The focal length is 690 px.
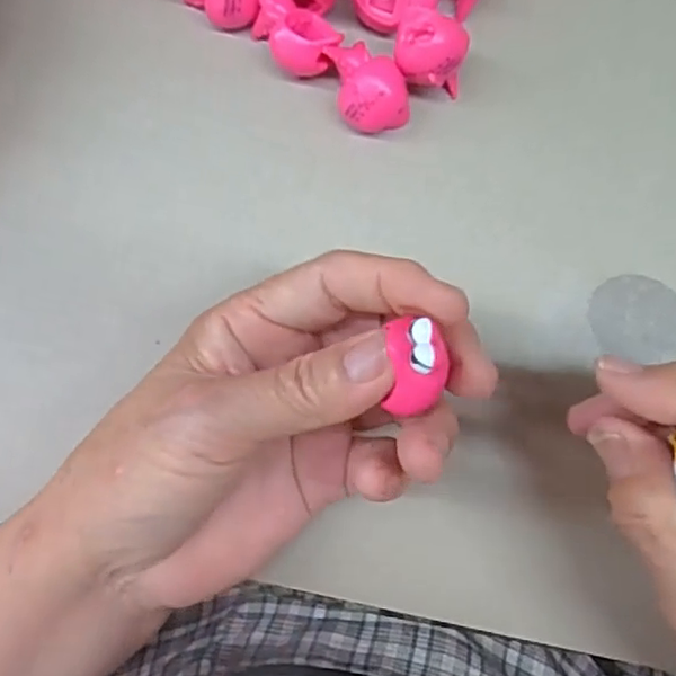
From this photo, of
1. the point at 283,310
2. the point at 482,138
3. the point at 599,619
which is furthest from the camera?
the point at 482,138

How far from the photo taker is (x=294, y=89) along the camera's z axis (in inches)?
10.23

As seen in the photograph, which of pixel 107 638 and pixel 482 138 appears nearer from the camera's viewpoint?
pixel 107 638

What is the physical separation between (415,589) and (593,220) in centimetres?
15.3

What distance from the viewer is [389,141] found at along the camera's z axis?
0.260m

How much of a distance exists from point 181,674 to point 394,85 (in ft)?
0.805

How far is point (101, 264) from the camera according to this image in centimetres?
25.4

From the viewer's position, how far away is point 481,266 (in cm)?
25.9

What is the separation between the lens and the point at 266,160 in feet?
0.850

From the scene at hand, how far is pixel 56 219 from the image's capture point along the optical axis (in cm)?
25.7

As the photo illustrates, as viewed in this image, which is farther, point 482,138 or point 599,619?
point 482,138

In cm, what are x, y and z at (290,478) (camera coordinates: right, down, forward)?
(-1.5, 4.5, 22.2)

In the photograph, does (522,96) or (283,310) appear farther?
(522,96)

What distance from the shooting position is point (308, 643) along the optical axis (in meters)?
0.283

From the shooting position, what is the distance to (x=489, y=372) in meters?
0.183

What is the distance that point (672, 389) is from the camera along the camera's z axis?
171mm

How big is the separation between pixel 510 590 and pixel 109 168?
0.215 metres

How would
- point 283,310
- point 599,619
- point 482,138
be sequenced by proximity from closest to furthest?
point 283,310 → point 599,619 → point 482,138

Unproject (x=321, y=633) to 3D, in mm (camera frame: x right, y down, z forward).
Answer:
(-7, 124, 288)

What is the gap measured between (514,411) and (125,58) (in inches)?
7.81

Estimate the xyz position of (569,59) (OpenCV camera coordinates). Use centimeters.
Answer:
(9.5, -11.5, 28.3)

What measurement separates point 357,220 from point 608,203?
0.317 ft

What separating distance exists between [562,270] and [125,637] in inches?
7.66
